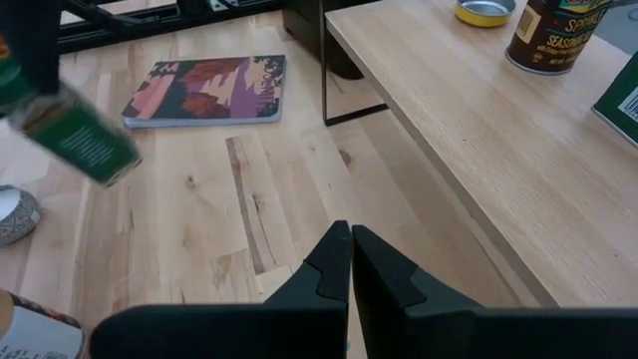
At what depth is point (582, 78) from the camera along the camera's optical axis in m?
0.24

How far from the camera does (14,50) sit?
199 mm

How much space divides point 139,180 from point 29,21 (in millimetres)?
212

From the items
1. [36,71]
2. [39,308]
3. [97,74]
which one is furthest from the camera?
[97,74]

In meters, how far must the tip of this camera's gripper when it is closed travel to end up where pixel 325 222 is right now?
0.23

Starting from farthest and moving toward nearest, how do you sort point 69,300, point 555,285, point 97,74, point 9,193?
point 97,74, point 9,193, point 69,300, point 555,285

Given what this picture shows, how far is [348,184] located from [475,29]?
19.5 centimetres

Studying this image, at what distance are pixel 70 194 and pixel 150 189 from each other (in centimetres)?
9.7

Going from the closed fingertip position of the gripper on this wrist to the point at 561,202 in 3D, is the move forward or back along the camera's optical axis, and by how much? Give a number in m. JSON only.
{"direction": "forward", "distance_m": 0.065}

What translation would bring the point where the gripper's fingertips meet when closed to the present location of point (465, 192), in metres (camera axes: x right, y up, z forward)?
(0.072, 0.012, 0.075)

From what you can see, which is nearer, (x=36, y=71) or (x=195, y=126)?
(x=36, y=71)

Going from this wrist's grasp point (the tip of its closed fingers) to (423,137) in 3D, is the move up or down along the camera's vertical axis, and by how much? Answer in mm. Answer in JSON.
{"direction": "up", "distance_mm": 48}

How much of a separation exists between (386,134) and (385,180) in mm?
76

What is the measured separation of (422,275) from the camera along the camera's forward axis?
6.9 cm

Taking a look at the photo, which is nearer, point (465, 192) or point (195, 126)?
point (465, 192)

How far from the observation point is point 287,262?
12.46 inches

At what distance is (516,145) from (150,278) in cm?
33.3

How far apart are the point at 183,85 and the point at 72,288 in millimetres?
309

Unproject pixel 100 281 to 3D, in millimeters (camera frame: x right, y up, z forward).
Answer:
(-217, -98, 314)

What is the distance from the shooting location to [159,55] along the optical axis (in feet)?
1.84

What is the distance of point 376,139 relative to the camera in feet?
1.35

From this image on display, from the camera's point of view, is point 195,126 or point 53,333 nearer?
point 53,333

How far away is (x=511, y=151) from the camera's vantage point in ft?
0.65

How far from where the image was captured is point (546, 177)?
0.18 meters

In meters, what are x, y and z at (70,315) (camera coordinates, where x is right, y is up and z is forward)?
(-0.232, -0.123, 0.295)

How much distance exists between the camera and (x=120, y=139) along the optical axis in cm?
27.0

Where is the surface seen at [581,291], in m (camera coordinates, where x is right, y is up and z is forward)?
(0.119, -0.050, 0.145)
